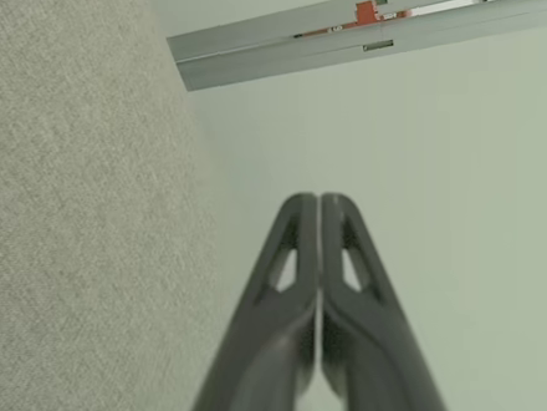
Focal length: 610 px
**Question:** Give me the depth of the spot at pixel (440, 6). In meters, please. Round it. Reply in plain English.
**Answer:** Relative to the camera, the spot at pixel (440, 6) sits at a depth of 0.67 m.

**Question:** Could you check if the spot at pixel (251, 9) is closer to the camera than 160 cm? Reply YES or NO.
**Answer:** YES

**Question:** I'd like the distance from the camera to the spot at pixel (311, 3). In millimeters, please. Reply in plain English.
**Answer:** Along the camera's viewing axis, the spot at pixel (311, 3) is 682 mm out.

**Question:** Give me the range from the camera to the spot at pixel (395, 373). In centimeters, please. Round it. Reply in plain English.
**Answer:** The camera sees the spot at pixel (395, 373) at a depth of 7 cm.

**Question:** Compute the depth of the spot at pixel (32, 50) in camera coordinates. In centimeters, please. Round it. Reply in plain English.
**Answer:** The depth of the spot at pixel (32, 50) is 25 cm.

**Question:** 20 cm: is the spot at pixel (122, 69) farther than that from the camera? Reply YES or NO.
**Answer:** YES

